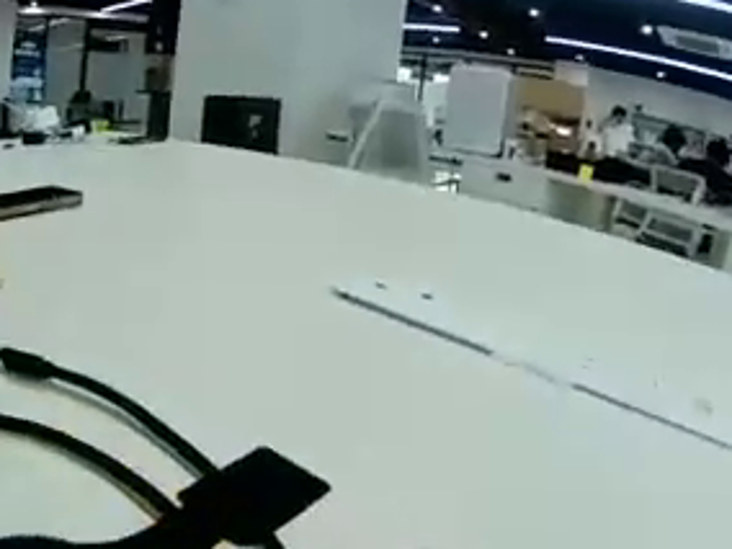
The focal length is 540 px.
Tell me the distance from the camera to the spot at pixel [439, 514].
17.8 cm
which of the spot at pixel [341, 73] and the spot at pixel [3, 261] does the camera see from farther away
the spot at pixel [341, 73]
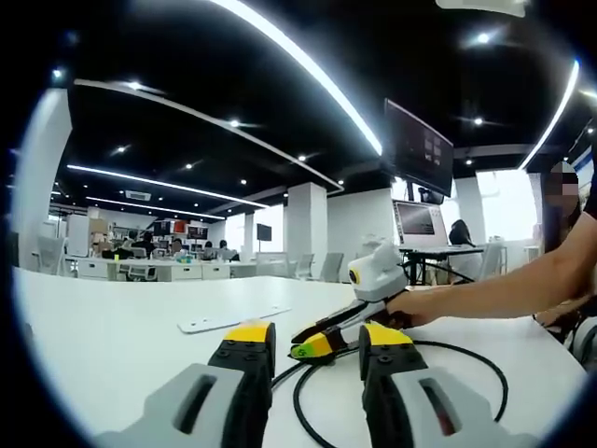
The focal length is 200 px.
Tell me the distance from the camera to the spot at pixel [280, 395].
14.7 cm
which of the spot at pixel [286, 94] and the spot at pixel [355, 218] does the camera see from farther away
the spot at pixel [355, 218]
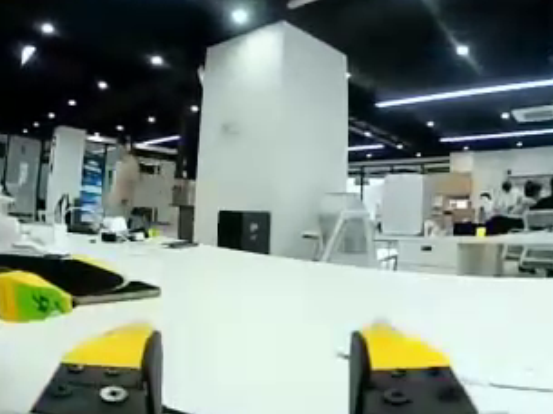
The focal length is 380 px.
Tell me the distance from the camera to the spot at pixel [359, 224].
271.0 cm
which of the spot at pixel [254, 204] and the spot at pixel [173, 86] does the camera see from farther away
the spot at pixel [173, 86]
